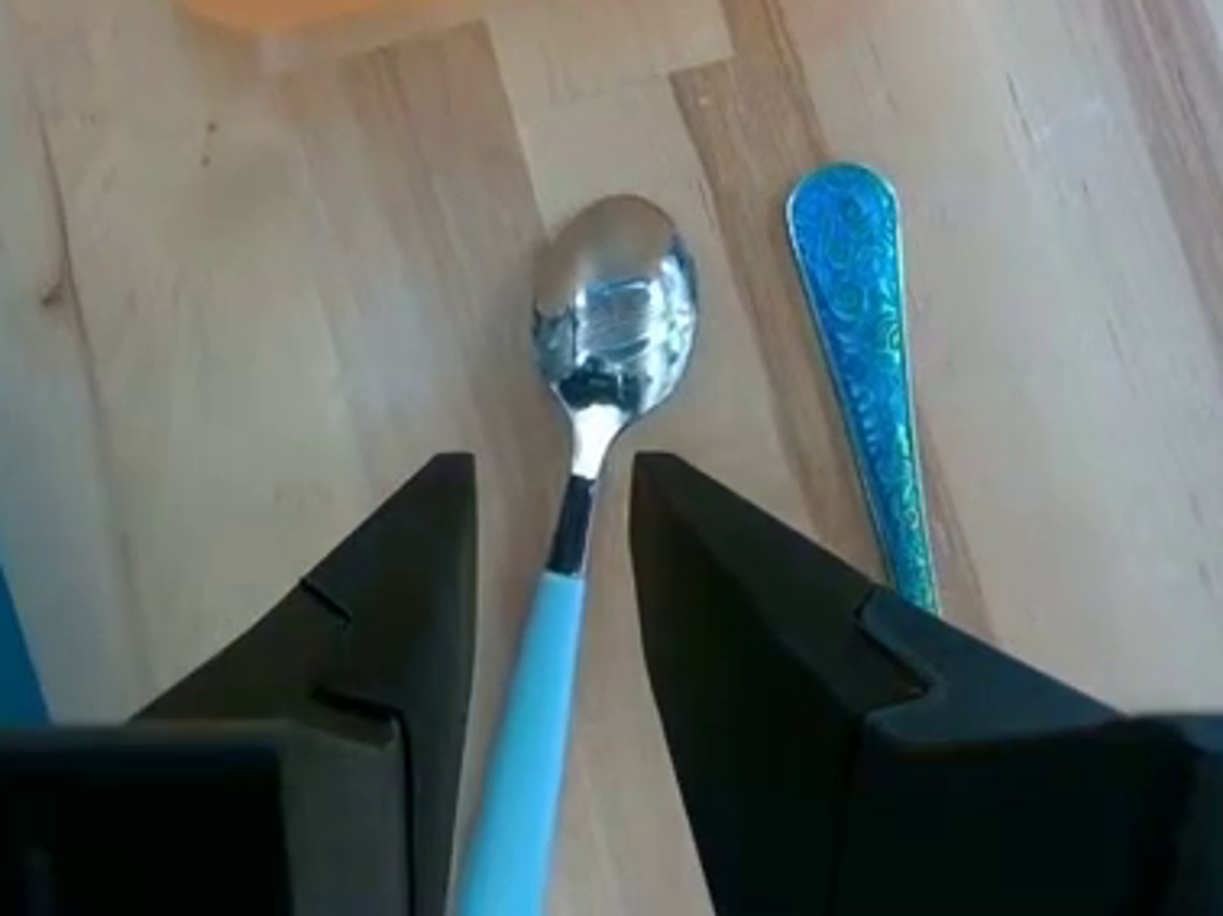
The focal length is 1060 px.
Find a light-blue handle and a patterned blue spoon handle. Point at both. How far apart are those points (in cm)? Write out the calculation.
Light-blue handle: at (522, 794), depth ≈ 18.3 cm
Patterned blue spoon handle: at (846, 205), depth ≈ 19.2 cm
Difference in the image plane ≈ 12.0 cm
Depth difference = 19.2 − 18.3 = 0.9 cm
Distance = √(difference in the image plane² + depth difference²) = √(12.0² + 0.9²) = 12.0 cm
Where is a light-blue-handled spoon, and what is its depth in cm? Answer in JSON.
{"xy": [616, 289], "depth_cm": 19.2}
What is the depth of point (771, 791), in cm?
7.3
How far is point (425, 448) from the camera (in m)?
0.20
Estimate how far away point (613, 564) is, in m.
0.19
